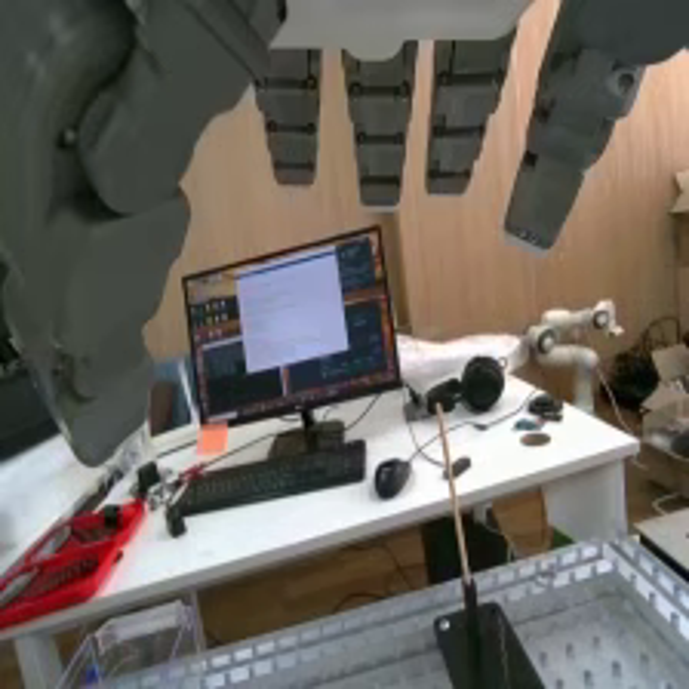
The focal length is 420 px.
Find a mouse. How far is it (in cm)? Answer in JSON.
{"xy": [392, 475], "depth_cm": 81.1}
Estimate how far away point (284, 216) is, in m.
2.78
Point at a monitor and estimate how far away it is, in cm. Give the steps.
Pixel: (306, 327)
Opposite edges: (193, 348), (391, 320)
Apparent span = sqrt((391 - 193)^2 + (348 - 320)^2) = 200 px
True span: about 53.0 cm
Depth = focal length * true span / apparent span = 420 * 53.0 / 200 = 111.3 cm
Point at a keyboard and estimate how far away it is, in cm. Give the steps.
Pixel: (235, 487)
Opposite edges: (181, 499), (364, 460)
Apparent span = sqrt((364 - 181)^2 + (499 - 460)^2) = 187 px
True span: about 42.5 cm
Depth = focal length * true span / apparent span = 420 * 42.5 / 187 = 95.5 cm
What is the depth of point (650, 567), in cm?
42.9
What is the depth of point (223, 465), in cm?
112.2
